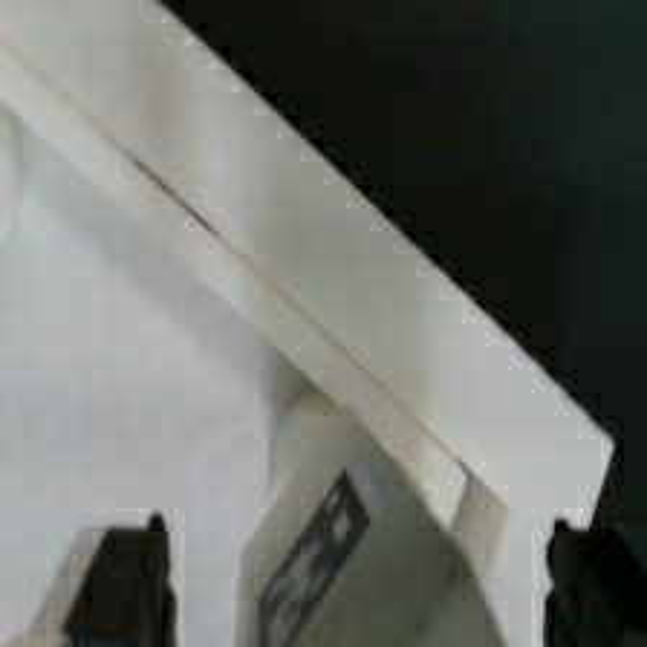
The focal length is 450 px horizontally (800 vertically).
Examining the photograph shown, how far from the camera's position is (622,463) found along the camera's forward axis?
0.144m

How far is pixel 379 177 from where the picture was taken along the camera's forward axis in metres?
0.133

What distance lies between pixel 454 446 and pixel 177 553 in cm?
8.4

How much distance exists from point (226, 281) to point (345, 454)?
0.038m

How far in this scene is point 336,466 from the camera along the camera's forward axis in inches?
3.46

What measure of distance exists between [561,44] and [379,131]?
54 mm

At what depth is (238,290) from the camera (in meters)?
0.107

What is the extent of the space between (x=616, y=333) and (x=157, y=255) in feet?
0.452

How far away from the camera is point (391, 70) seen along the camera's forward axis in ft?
0.429

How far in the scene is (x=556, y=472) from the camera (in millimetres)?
115

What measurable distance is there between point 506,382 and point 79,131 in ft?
0.346

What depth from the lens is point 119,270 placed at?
0.130m

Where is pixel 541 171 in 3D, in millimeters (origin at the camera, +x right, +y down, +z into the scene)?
(63, -24, 135)

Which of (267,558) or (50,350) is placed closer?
(267,558)

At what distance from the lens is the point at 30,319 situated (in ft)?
0.428

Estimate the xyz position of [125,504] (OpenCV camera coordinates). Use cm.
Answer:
(-6.0, 3.1, 13.6)

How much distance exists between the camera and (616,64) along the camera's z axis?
0.438ft

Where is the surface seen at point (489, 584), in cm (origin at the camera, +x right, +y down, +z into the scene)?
(4.1, 3.8, 11.6)

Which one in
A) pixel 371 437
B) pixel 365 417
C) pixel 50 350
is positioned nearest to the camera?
pixel 371 437

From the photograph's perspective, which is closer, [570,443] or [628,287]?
[570,443]

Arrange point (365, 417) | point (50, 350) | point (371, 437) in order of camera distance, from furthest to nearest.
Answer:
point (50, 350), point (365, 417), point (371, 437)

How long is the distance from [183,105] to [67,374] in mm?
63

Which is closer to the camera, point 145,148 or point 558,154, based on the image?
point 145,148
